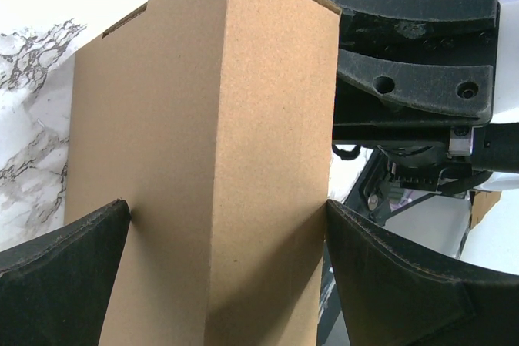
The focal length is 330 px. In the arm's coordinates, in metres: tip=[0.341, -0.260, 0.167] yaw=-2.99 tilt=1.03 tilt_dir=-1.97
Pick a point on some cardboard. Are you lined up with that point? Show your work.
Cardboard: at (202, 119)
Where the gripper would land if it went straight down: (224, 207)
Gap right in the image ≈ -0.029 m
Gap up in the image ≈ 0.036 m
Image right, in the arm's axes = (cos(yaw), sin(yaw)) = (cos(-2.99), sin(-2.99)) = (-0.989, -0.151)
Image up, in the arm's axes = (-sin(yaw), cos(yaw)) = (0.151, -0.989)
Move = gap right × image right + gap up × image up = -0.029 × (-0.989, -0.151) + 0.036 × (0.151, -0.989) = (0.034, -0.031) m
Goal = tip + move = (0.341, -0.260) + (0.034, -0.031) = (0.375, -0.291) m
Length of the move = √(0.034² + (-0.031)²) = 0.046 m
Lined up (within 0.02 m)? 0.046 ≥ 0.02, so no
